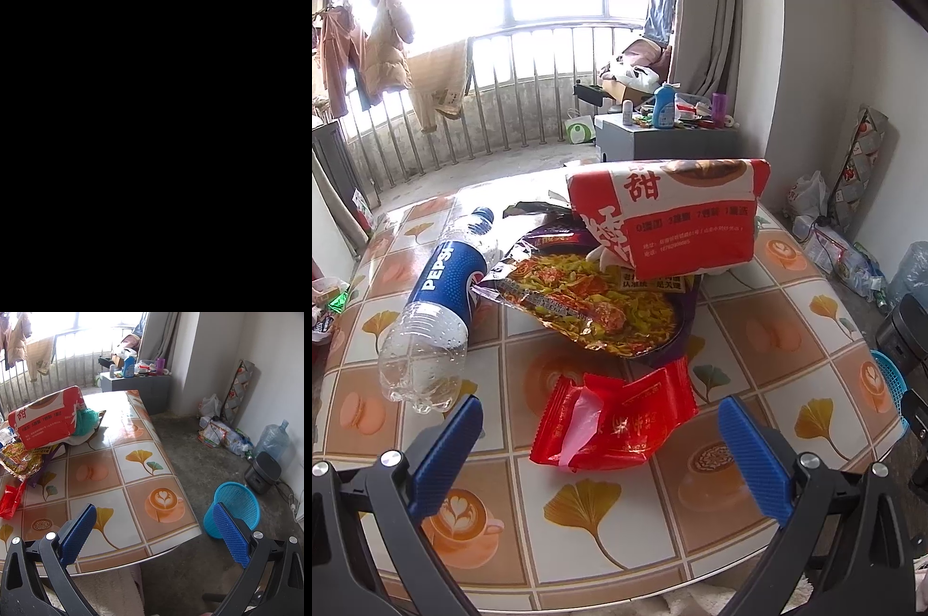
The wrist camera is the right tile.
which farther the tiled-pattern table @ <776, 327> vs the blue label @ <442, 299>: tiled-pattern table
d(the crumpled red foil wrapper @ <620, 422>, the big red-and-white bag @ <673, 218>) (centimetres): 15
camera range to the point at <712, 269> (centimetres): 24
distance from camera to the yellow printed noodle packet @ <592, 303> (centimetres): 24
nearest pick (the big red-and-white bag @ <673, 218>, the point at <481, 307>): big red-and-white bag @ <673, 218>
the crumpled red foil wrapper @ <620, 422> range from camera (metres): 0.19
